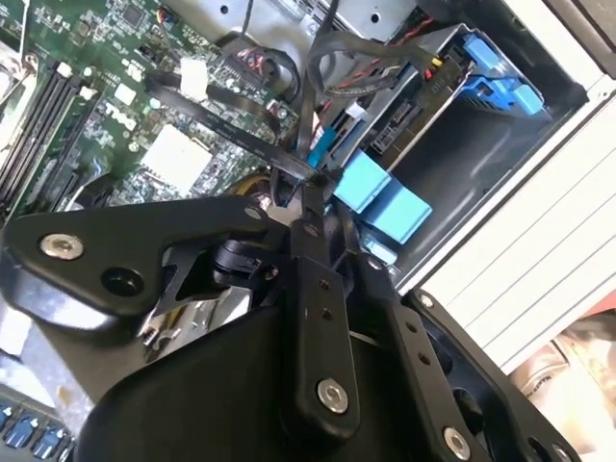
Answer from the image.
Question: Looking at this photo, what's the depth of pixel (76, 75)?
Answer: 27.9 centimeters

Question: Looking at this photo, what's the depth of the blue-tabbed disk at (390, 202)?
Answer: 20.3 centimeters

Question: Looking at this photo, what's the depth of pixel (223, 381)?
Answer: 6.6 centimeters

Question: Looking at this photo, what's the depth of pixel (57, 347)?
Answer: 6.3 centimeters

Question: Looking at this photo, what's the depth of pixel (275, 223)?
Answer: 11.5 centimeters

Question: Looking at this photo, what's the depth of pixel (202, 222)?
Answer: 9.6 centimeters

